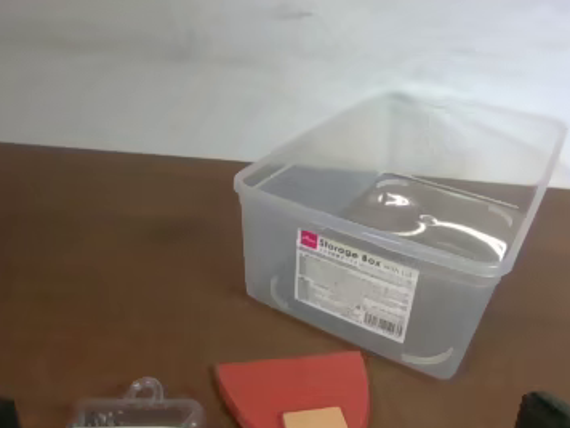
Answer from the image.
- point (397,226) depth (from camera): 521mm
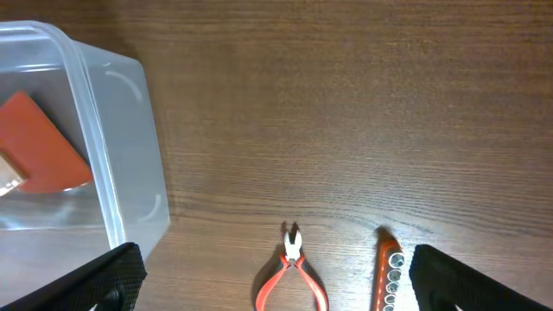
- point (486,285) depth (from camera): 65mm
